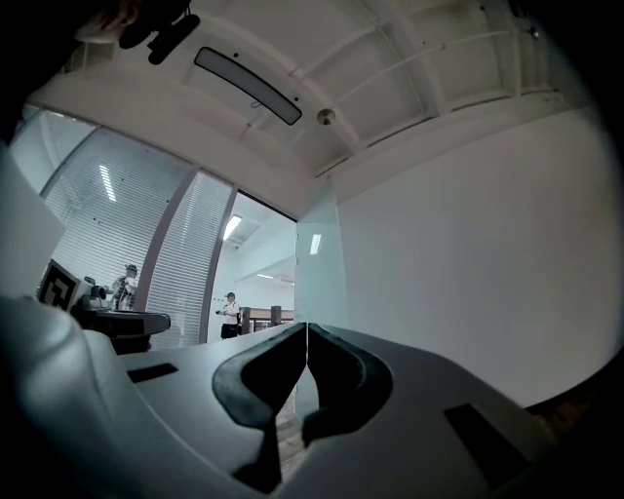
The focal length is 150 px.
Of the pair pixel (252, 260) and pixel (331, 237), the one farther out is pixel (252, 260).
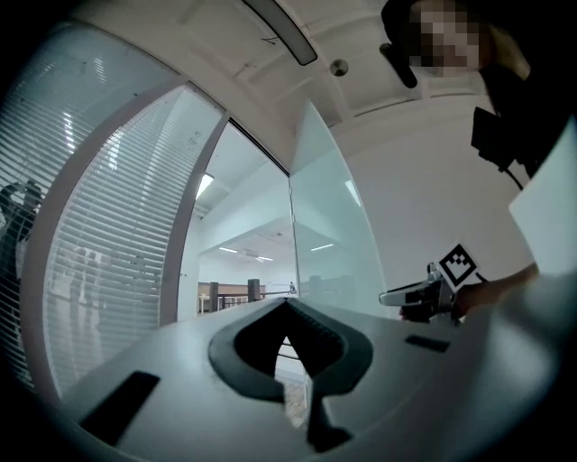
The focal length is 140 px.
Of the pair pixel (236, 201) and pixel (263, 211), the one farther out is pixel (236, 201).
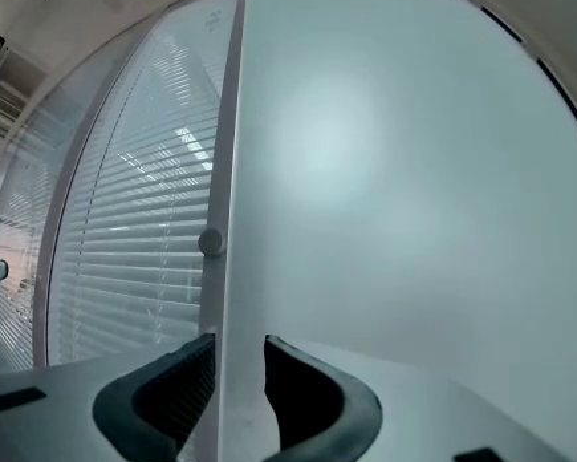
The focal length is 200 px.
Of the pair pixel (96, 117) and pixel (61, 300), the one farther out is pixel (96, 117).
